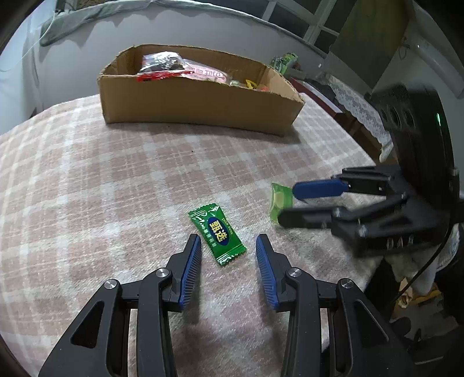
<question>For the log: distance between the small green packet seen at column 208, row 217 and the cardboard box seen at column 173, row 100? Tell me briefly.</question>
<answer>Estimated: 129 mm.</answer>
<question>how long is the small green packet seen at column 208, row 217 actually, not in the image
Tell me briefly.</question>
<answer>About 46 mm.</answer>
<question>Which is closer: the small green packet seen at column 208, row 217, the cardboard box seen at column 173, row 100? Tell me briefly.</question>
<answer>The small green packet sits closer.</answer>
